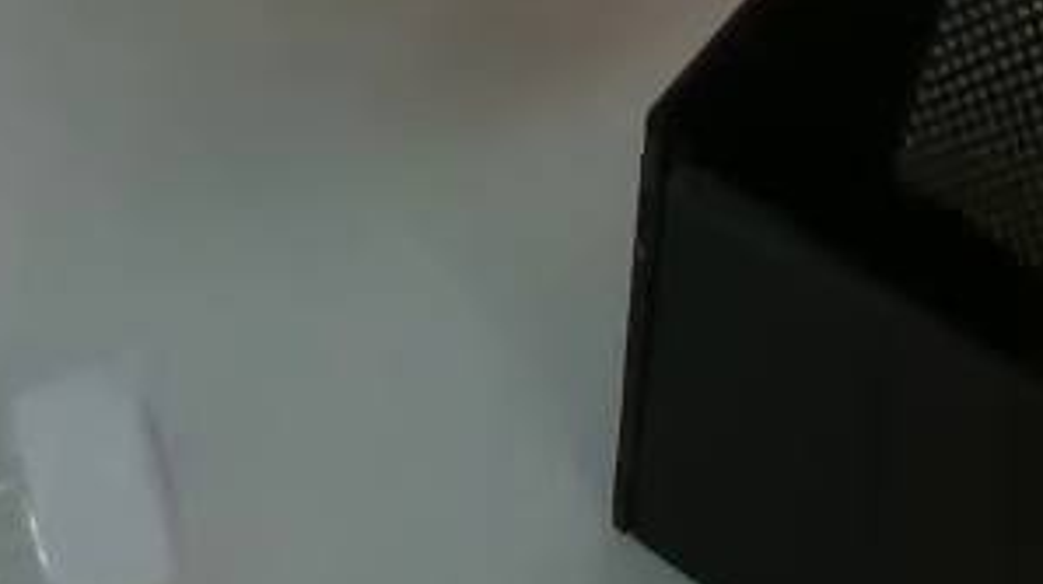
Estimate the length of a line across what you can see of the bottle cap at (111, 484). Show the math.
Physical size ≈ 1.8 cm
Endpoints: (34, 502), (163, 472)
Size in the image = √((163 − 34)² + (502 − 472)²) = 132 px
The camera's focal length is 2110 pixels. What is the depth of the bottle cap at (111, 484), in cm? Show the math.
Depth = focal length × physical size / size in the image = 2110 × 1.8 / 132 = 28.8 cm
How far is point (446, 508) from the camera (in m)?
0.321
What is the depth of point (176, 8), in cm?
36.0
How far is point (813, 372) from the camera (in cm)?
23.3
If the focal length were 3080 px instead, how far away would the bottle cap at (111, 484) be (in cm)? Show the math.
Depth = focal length × physical size / size in the image = 3080 × 1.8 / 132 = 42.0 cm
